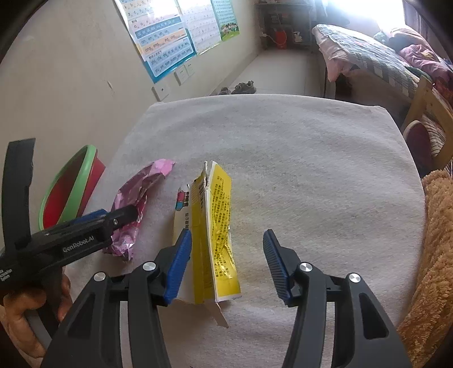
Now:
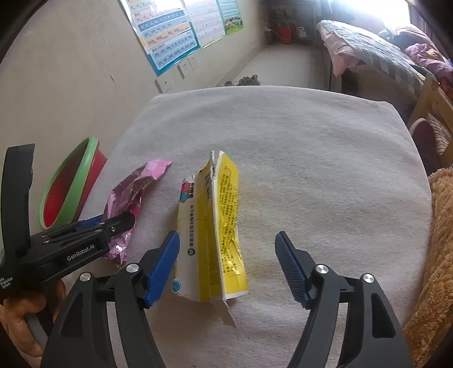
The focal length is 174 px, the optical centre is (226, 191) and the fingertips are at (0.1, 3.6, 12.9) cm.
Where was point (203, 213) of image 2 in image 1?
[198, 221]
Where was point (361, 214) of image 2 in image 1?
[352, 219]
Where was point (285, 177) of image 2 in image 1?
[276, 185]
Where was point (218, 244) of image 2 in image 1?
[211, 250]
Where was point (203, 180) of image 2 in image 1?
[197, 189]
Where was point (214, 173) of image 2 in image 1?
[207, 183]
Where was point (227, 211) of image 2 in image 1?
[219, 219]
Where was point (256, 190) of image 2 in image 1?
[248, 198]
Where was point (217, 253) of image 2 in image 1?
[210, 258]
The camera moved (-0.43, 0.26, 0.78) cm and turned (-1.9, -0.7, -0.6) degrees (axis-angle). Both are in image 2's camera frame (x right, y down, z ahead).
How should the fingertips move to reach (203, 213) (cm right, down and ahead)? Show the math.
Same point in image 1: (198, 221)
Lens distortion: small
Without the rotation = (198, 221) rotated by (1.9, 0.7, 0.6) degrees = (200, 215)
Disparity in x = 200 - 203 = -3 px, too small to triangulate
Depth by eye ≈ 13.7 cm
Right of the camera = (x - centre x) * depth / focal length = (203 - 226) * 13.7 / 174 = -1.8 cm
Down from the camera = (y - centre y) * depth / focal length = (213 - 191) * 13.7 / 174 = 1.7 cm
Offset = (right, down, depth) - fingertips = (-1.8, 1.7, 13.7) - (0.1, 3.6, 12.9) = (-1.9, -1.9, 0.8) cm
Between the fingers? maybe
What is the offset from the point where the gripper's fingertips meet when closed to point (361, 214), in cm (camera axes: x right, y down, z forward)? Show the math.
Same point in image 1: (352, 219)
Lens distortion: too large to triangulate
Depth by eye ≈ 13.4 cm
Right of the camera ≈ 13.4 cm
Down from the camera ≈ 2.3 cm
Offset = (right, down, depth) - fingertips = (13.4, 2.3, 13.4) - (0.1, 3.6, 12.9) = (13.3, -1.3, 0.5) cm
Between the fingers? no
